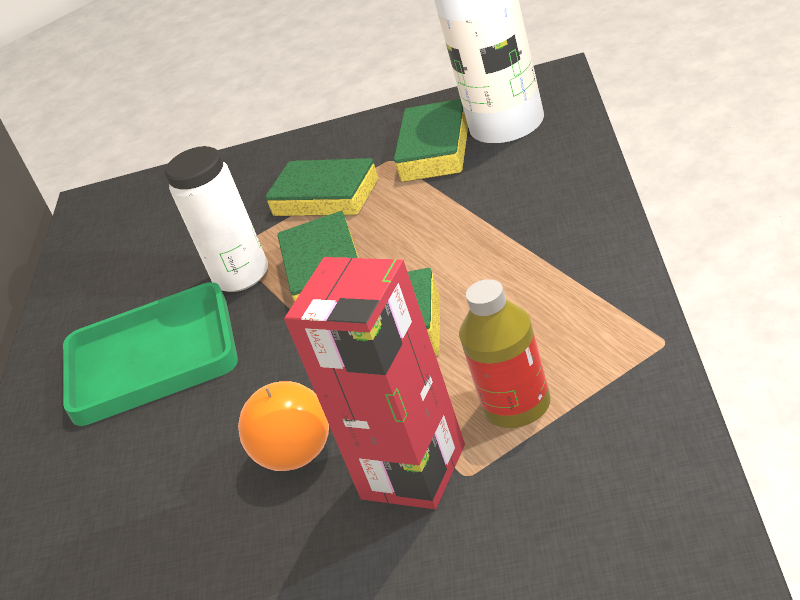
Operator: What's the distance from my viewpoint to the sponge @ (322, 187) in m?
Robot: 1.35
Operator: What's the range from the camera to the jar @ (216, 218) in m?
Robot: 1.23
Operator: Please tell me the depth of the tray @ (147, 354) as seen from the camera. In m, please.
Robot: 1.24
Operator: How far is the point at (519, 79) from me, looking through this camera in m?
Robot: 1.34
Operator: Give the depth of the point at (84, 381) relative to the camera. In m, please.
Robot: 1.24
Operator: i need the depth for the point at (100, 345)
In m, please.
Robot: 1.28
Operator: Pick the nearer of the point at (0, 15) and the point at (445, 83).
Robot: point at (445, 83)
